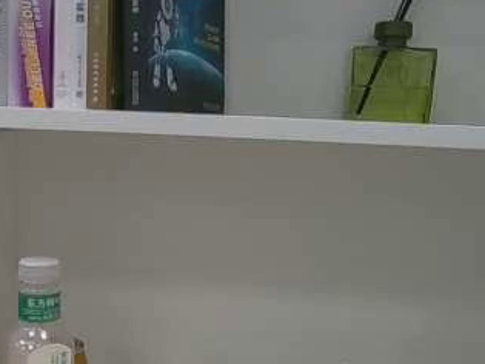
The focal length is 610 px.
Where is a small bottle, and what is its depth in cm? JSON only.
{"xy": [398, 93], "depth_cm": 67.0}
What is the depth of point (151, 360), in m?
0.79
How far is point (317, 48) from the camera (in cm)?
70.6
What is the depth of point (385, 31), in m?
0.66
